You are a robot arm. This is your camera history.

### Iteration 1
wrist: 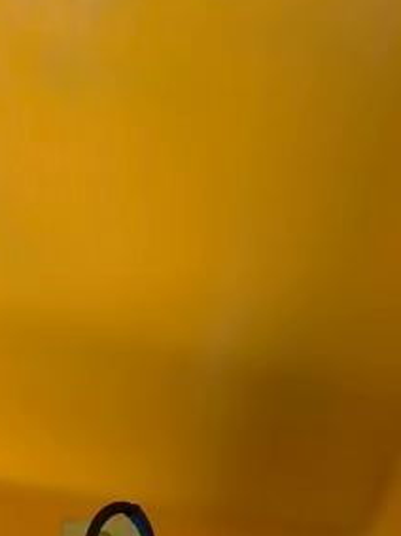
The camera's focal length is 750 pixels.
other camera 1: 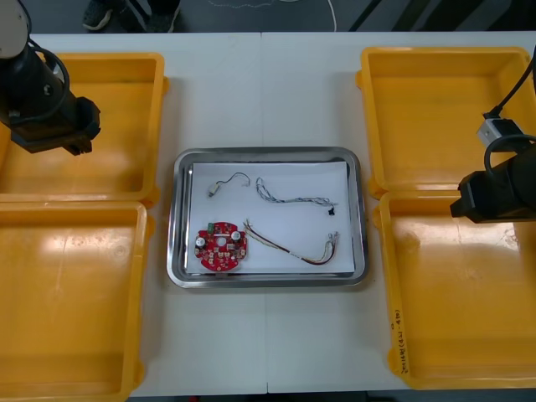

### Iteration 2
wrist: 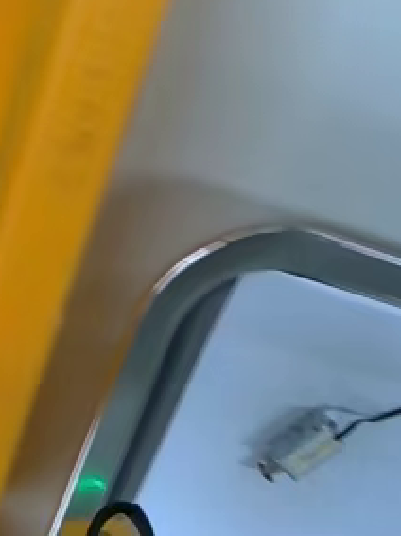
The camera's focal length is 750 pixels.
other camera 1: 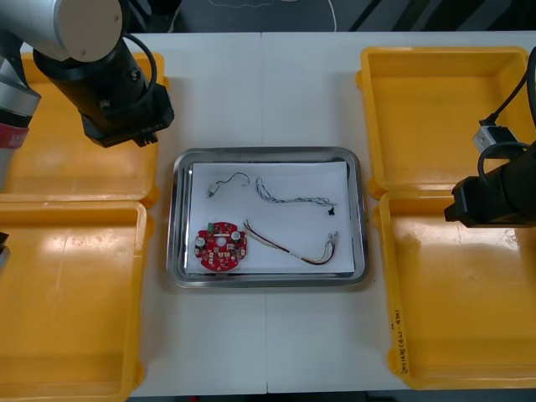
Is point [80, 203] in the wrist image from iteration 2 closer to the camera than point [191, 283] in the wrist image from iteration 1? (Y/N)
Y
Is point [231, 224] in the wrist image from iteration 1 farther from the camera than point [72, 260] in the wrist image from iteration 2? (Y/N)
Y
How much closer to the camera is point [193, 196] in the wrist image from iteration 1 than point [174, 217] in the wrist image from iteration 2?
4.5 centimeters
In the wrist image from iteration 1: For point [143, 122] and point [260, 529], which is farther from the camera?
Point [260, 529]
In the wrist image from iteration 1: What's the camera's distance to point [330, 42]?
16.0 centimeters
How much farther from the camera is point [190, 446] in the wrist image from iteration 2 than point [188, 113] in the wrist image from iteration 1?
8.5 centimeters
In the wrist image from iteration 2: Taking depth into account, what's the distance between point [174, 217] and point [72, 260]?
7.7 centimeters
